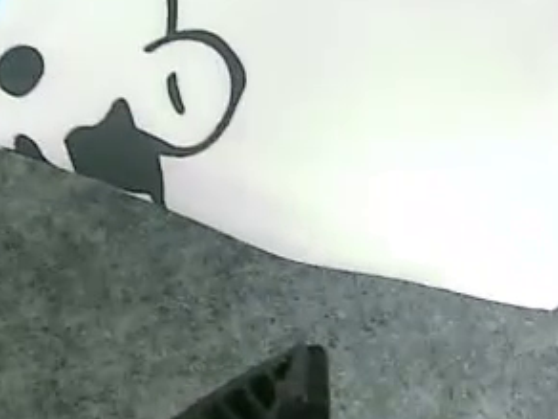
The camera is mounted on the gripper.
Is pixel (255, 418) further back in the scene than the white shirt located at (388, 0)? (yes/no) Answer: no
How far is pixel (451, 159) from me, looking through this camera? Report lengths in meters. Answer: Its depth is about 0.188 m.
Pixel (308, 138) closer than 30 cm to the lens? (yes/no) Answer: yes
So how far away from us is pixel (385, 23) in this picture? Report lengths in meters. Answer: Looks like 0.188 m.
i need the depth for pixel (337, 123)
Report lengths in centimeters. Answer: About 18.8 cm from the camera.
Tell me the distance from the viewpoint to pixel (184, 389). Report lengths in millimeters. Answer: Approximately 249 mm.
